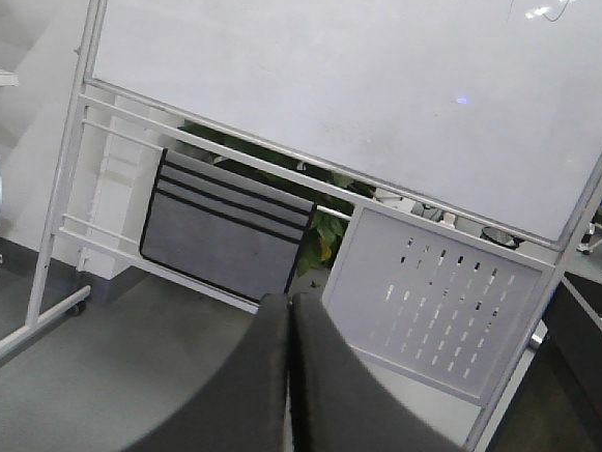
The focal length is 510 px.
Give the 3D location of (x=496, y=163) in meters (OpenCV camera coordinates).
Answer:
(0.416, -0.134, 1.099)

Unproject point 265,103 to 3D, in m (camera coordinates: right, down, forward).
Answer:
(-0.080, -0.277, 1.144)

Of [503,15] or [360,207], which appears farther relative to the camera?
[360,207]

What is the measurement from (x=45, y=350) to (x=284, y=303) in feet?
5.423

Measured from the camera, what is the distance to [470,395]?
126.6 centimetres

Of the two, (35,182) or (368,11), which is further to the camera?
(35,182)

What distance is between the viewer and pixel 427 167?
1126mm

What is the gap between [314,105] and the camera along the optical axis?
1.127 metres

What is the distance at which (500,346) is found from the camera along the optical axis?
1226 millimetres

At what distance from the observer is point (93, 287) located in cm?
176.8

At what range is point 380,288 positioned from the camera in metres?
1.233

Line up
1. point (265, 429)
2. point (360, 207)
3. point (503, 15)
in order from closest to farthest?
1. point (265, 429)
2. point (503, 15)
3. point (360, 207)

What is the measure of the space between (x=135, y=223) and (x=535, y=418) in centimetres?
130.1

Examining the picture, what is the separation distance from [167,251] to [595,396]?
3.134 ft

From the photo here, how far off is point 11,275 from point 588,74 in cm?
184.3

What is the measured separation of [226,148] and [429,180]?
46.6 cm

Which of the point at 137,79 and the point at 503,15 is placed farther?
the point at 137,79

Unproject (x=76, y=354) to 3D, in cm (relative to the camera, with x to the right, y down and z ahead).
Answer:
(-68.1, 38.7, 156.9)

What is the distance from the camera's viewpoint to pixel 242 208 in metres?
1.213

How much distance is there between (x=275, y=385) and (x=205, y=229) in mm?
1191

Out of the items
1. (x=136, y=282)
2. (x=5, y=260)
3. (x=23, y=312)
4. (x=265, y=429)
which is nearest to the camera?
(x=265, y=429)

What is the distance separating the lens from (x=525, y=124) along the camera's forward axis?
1065 mm

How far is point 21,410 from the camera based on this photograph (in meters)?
1.323
